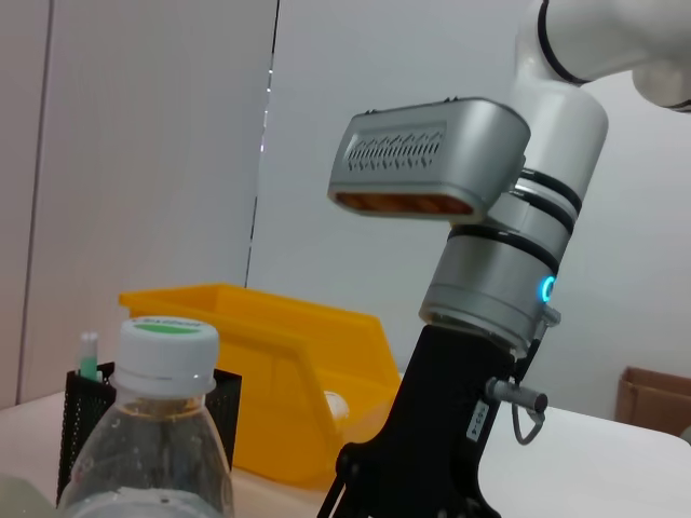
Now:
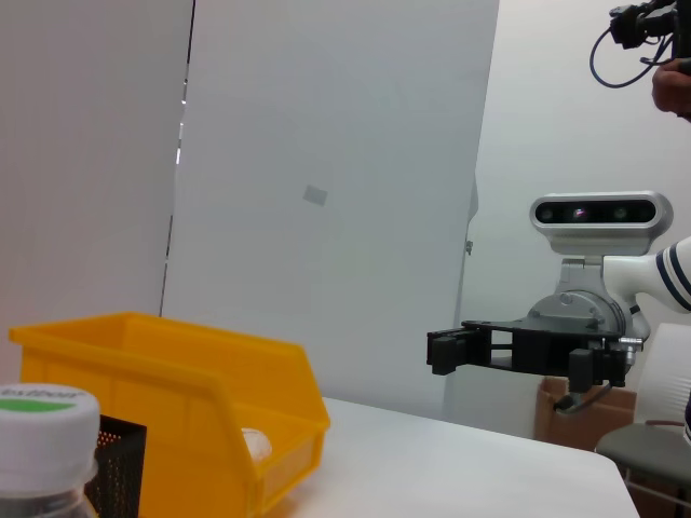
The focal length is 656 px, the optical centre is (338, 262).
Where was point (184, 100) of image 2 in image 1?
[268, 88]
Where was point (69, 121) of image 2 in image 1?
[167, 108]
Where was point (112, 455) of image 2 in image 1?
[214, 396]
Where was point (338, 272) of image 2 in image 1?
[413, 252]
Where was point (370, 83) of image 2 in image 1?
[448, 67]
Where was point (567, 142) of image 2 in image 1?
[656, 125]
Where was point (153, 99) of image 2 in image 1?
[241, 87]
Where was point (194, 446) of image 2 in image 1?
[280, 401]
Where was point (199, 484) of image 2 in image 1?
[284, 435]
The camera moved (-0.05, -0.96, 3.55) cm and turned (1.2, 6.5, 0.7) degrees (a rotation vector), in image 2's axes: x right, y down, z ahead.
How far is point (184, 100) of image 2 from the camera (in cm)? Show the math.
In image 1: (268, 88)
Lens distortion: small
With the camera's turn undone = (268, 88) rotated by (-1.2, -6.5, -0.7) degrees = (190, 101)
Shift in x = 190 - 184 = 6 px, too small to triangulate
Estimated depth ~ 88.6 cm
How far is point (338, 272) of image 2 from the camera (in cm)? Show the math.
In image 1: (413, 252)
Lens distortion: small
With the camera's turn undone = (413, 252) rotated by (-1.2, -6.5, -0.7) degrees = (338, 265)
Shift in y = 265 - 272 = -7 px, too small to triangulate
Estimated depth ~ 86.6 cm
